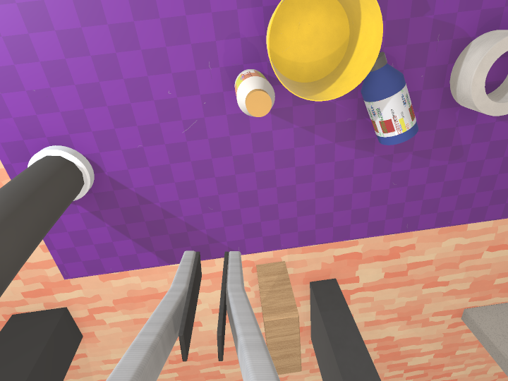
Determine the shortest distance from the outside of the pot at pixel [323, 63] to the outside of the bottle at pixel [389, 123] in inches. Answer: 0.6 inches
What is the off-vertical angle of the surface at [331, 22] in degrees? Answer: 90 degrees
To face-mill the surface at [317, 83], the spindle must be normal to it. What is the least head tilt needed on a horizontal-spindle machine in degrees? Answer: 8 degrees
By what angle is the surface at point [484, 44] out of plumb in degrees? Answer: 0 degrees
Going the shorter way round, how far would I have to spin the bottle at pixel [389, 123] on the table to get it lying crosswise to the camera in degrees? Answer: 61 degrees
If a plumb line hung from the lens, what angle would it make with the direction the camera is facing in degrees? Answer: 29 degrees
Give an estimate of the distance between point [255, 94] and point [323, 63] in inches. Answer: 6.3 inches
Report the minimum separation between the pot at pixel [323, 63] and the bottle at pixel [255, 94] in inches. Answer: 0.4 inches
